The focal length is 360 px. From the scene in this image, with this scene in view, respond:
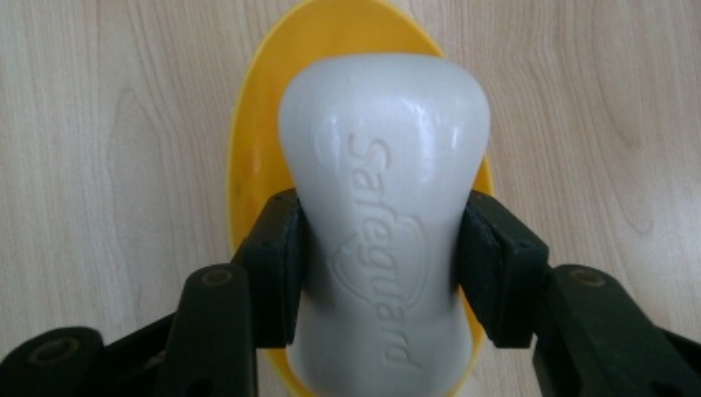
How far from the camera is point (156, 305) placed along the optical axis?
0.493ft

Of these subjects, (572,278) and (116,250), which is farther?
(116,250)

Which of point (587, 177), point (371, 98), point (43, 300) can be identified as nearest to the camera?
point (371, 98)

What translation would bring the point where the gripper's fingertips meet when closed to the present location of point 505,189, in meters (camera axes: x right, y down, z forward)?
(0.063, -0.013, 0.053)

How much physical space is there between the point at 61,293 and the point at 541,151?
0.219 m

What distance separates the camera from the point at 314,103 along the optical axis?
6.9 centimetres

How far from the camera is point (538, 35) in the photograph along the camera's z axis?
0.171 metres

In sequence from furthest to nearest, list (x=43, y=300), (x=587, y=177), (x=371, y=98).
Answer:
(x=587, y=177) > (x=43, y=300) > (x=371, y=98)

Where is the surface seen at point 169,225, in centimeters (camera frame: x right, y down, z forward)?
(-7.6, 1.1, 15.1)

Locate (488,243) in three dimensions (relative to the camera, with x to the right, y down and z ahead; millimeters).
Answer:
(28, 9, 73)

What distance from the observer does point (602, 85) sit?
0.564 ft

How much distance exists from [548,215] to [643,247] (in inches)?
1.98

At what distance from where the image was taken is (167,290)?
151 millimetres

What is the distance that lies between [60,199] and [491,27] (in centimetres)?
20.6

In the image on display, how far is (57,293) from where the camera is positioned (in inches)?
5.79

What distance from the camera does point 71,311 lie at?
0.483 feet

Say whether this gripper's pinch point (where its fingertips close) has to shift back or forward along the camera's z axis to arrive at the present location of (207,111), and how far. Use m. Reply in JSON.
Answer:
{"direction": "forward", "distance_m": 0.041}

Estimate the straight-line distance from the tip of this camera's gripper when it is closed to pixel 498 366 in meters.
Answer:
0.102

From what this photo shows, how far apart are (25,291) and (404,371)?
0.162 m

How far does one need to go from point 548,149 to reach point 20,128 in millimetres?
230

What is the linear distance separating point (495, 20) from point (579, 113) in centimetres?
6.0

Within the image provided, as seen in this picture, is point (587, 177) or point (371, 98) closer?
point (371, 98)

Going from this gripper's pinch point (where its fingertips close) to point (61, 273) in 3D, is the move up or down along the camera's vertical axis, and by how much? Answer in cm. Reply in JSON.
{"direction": "down", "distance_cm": 2.3}

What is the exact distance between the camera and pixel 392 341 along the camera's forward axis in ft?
0.235

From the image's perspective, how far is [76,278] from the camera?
148mm

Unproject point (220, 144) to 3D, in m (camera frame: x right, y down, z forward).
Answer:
(-0.055, -0.023, 0.154)

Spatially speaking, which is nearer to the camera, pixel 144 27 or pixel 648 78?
pixel 144 27
